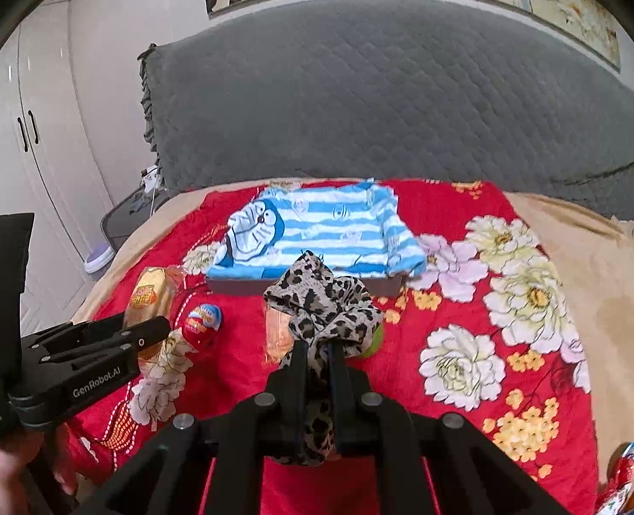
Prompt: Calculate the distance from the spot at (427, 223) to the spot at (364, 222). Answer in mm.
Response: 124

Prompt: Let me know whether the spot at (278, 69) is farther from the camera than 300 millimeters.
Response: yes

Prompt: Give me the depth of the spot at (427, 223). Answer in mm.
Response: 475

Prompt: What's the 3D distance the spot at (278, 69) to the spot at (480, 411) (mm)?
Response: 856

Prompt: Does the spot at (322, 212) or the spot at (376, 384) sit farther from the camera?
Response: spot at (322, 212)

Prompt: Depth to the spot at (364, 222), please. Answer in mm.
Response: 503

